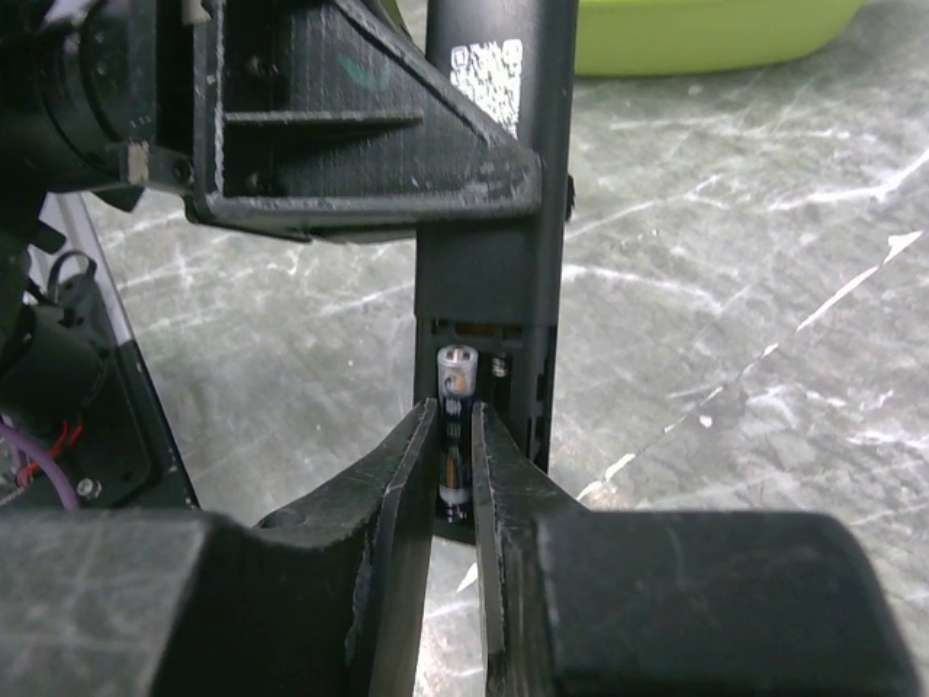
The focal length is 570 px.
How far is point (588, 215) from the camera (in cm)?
37.9
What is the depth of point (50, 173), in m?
0.201
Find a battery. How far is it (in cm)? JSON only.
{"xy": [456, 362], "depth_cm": 14.3}
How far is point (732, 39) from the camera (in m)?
0.380
